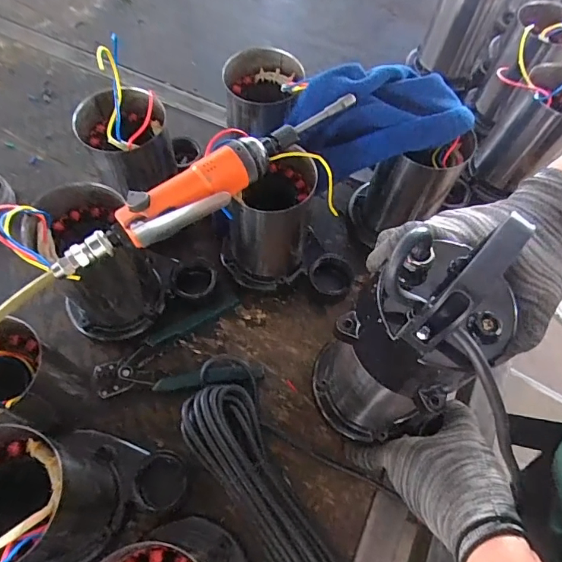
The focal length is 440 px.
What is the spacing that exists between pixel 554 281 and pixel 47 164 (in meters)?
0.642

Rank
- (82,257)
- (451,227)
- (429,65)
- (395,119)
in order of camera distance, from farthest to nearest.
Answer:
(429,65) > (395,119) > (82,257) > (451,227)

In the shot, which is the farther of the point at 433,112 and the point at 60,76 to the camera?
the point at 60,76

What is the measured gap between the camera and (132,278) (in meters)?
0.477

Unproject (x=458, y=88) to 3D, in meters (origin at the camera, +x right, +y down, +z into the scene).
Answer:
(0.293, -0.317, 0.719)

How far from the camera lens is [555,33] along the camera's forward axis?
55.2 cm

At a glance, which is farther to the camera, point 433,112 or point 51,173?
point 51,173

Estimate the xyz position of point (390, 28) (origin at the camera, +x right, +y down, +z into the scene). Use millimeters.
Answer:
(215, -494, 857)

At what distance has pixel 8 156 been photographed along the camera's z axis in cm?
63.9

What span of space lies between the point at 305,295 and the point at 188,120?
34.2 centimetres

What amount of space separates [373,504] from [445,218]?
30.0 cm

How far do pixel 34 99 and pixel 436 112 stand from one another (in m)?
0.610

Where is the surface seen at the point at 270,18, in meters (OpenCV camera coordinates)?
(-0.019, -0.490, 0.817)

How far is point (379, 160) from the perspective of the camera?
1.496 feet

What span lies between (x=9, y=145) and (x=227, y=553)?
62.2 centimetres

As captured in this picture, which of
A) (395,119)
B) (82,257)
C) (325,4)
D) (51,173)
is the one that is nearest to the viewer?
(82,257)

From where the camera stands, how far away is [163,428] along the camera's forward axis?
1.559 ft

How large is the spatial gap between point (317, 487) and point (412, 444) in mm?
122

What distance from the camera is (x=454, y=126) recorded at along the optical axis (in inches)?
17.72

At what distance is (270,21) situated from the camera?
81.3cm

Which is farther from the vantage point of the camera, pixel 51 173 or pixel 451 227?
pixel 51 173

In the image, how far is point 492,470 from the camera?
0.343 m

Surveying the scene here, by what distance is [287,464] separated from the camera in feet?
1.535
